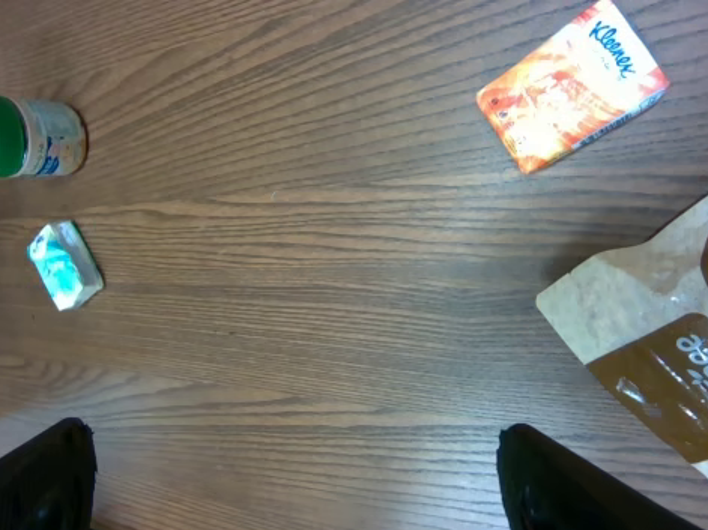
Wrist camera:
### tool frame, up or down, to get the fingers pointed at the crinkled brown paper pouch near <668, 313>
down

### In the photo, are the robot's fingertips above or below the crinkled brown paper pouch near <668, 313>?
below

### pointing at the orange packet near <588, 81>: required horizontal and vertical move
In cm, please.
13.6 cm right / 5.6 cm up

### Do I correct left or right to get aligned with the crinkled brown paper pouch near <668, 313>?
right

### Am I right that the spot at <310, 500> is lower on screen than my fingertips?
yes

